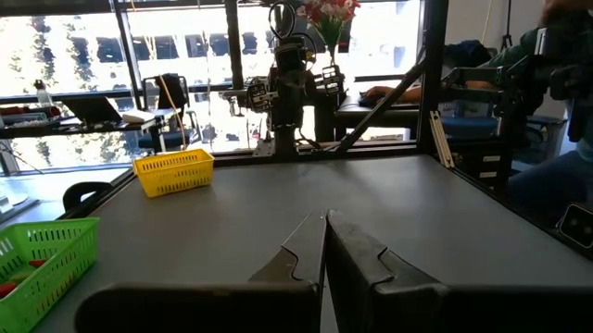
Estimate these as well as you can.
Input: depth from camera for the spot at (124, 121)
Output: 2.15 m or so.
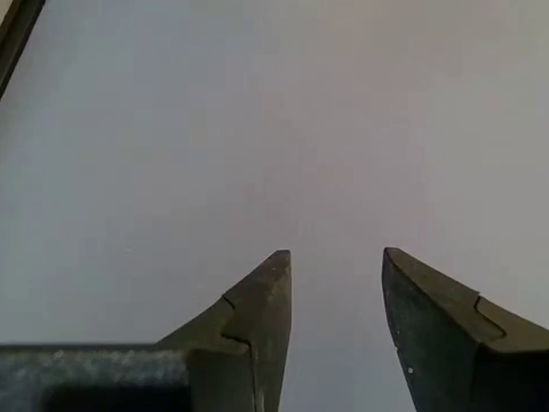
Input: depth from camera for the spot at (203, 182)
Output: 0.19 m or so.
